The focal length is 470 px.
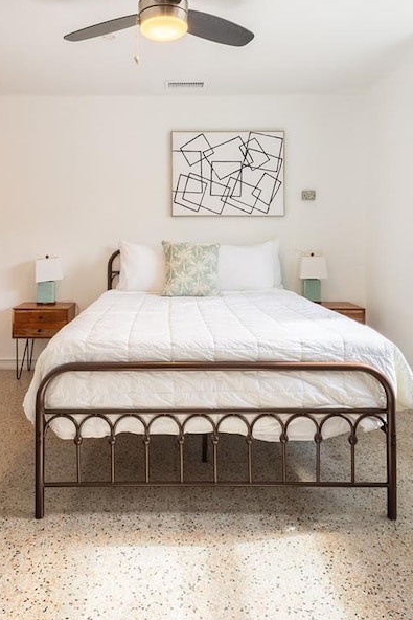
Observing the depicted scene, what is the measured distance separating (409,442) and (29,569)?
212cm

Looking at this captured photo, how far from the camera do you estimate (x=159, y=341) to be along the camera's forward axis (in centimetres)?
199

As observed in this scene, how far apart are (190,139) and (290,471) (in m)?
2.97

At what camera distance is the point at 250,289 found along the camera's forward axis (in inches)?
153

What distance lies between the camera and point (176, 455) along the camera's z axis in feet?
8.56

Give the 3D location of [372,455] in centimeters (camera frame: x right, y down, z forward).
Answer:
(92, 79, 267)

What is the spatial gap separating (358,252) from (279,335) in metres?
2.62

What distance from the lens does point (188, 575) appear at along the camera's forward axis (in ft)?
5.45

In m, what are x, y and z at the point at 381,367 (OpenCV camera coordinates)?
(0.74, 0.24, 2.02)

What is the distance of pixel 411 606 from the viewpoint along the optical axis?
1.53 meters

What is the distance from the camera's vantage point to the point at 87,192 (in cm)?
421

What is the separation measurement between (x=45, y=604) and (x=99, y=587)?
173mm

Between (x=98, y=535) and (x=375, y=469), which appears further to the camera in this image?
(x=375, y=469)

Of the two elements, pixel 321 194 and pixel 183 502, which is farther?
pixel 321 194

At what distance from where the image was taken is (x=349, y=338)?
2038 mm

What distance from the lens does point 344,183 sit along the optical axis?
429cm

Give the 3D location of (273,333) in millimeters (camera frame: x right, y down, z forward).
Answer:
(297, 99, 2109)

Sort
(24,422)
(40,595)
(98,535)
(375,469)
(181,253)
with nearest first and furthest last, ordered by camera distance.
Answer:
(40,595) → (98,535) → (375,469) → (24,422) → (181,253)

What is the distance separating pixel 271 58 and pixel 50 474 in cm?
304

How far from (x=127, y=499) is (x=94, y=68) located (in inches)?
117

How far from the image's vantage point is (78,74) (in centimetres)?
353

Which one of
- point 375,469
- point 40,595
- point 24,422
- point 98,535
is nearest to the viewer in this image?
point 40,595
